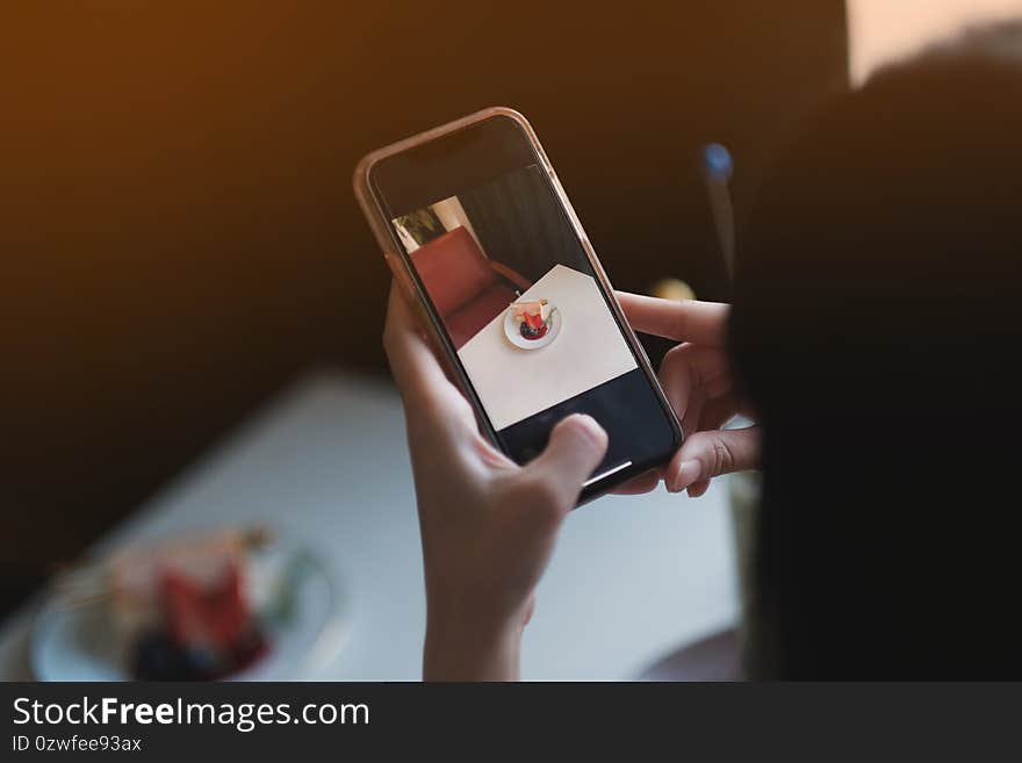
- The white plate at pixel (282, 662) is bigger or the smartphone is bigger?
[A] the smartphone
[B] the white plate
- [B] the white plate
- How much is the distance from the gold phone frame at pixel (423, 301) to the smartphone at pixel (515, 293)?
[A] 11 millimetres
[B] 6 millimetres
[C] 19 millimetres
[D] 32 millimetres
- [D] 32 millimetres
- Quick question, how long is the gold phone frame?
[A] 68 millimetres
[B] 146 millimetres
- [B] 146 millimetres
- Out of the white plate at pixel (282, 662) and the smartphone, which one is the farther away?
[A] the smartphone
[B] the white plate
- [B] the white plate
